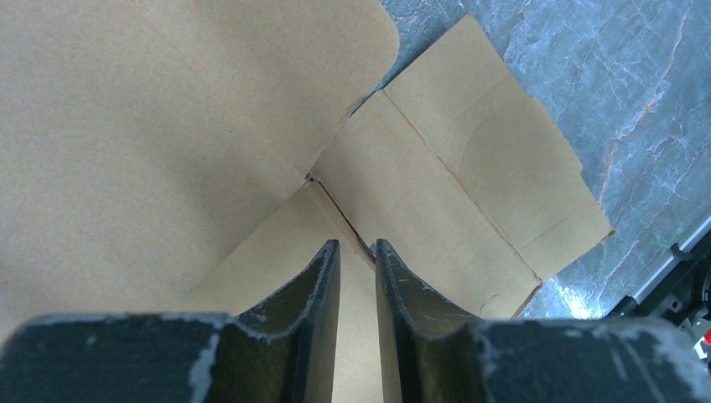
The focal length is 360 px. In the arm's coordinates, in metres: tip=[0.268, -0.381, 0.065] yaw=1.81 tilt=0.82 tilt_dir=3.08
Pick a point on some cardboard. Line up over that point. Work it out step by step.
Cardboard: at (176, 101)
Going straight down, the gripper lands at: (327, 225)
Offset right in the picture ≈ -0.072 m
Offset up in the picture ≈ 0.064 m
Picture right, in the arm's axes = (cos(yaw), sin(yaw)) = (cos(1.81), sin(1.81)) = (-0.237, 0.972)
Picture up, in the arm's axes = (-sin(yaw), cos(yaw)) = (-0.972, -0.237)
Move = offset right × picture right + offset up × picture up = -0.072 × (-0.237, 0.972) + 0.064 × (-0.972, -0.237) = (-0.045, -0.085) m
Goal = tip + move = (0.268, -0.381) + (-0.045, -0.085) = (0.223, -0.466) m
Distance to move = √((-0.045)² + (-0.085)²) = 0.096 m
Lined up to begin with (within 0.02 m)? 0.096 ≥ 0.02, so no
